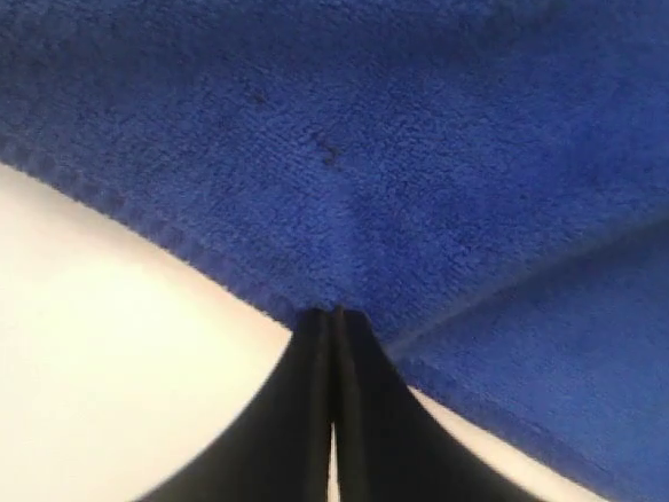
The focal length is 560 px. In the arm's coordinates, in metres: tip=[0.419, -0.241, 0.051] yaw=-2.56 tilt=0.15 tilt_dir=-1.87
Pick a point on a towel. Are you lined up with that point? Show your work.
Towel: at (361, 125)
Spot straight below the gripper: (322, 318)
Offset right in the image ~ 0.009 m
Offset up in the image ~ 0.046 m
Image right, in the arm's axes = (cos(yaw), sin(yaw)) = (cos(-2.56), sin(-2.56)) = (-0.836, -0.549)
Image up, in the arm's axes = (-sin(yaw), cos(yaw)) = (0.549, -0.836)
Move = offset right * image right + offset up * image up = 0.009 * (-0.836, -0.549) + 0.046 * (0.549, -0.836) = (0.018, -0.043) m
Target = tip + move = (0.419, -0.241) + (0.018, -0.043) = (0.437, -0.284) m
Length of the move = sqrt(0.018**2 + (-0.043)**2) = 0.047 m
Lined up (within 0.02 m)? 0.047 >= 0.02, so no
